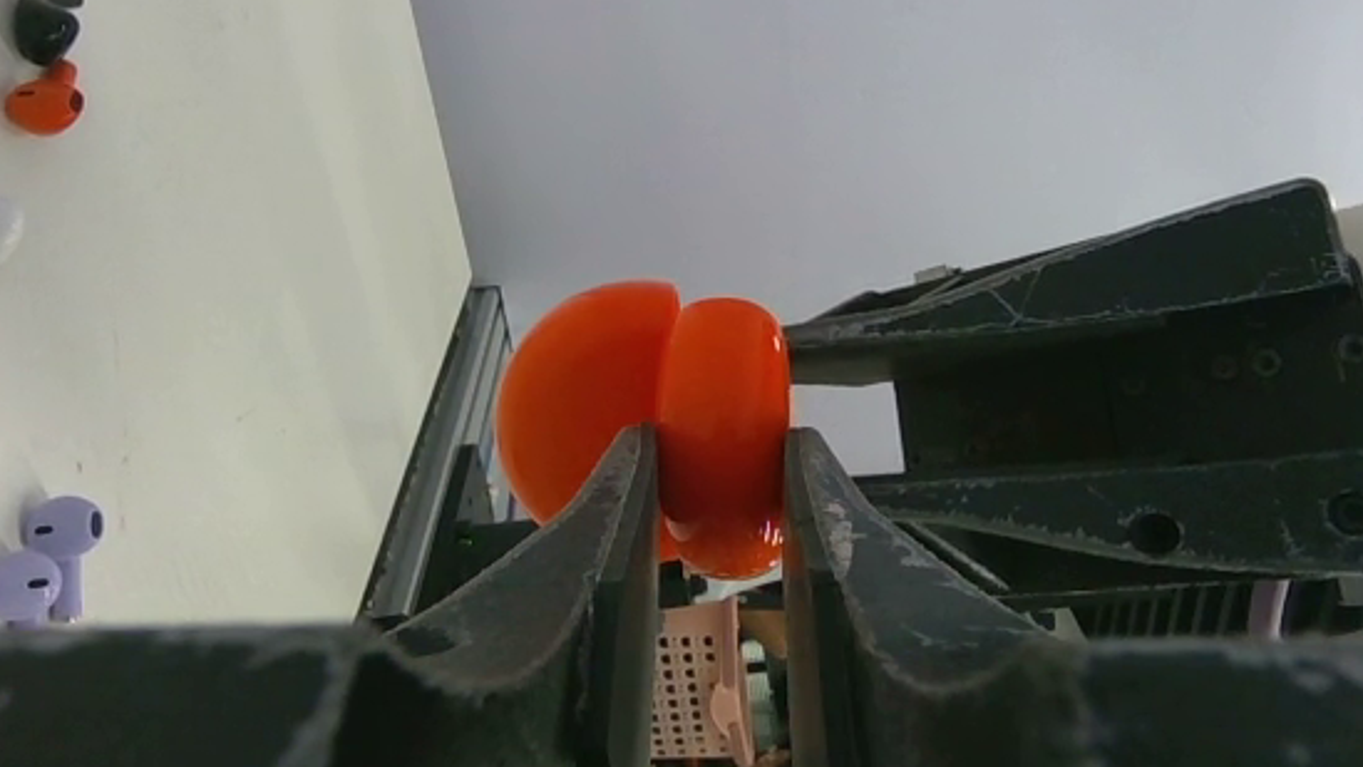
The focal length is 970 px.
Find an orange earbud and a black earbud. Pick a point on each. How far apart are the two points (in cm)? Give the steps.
Orange earbud: at (43, 107), depth ~ 24.6 cm
Black earbud: at (43, 13), depth ~ 25.0 cm
Gap in the image plane ~ 2.6 cm
Depth gap = 25.0 - 24.6 = 0.4 cm
Distance = sqrt(gap in the image plane**2 + depth gap**2) = sqrt(2.6**2 + 0.4**2) = 2.6 cm
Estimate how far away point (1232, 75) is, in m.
0.790
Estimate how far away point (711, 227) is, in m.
0.815
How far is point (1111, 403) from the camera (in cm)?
19.9
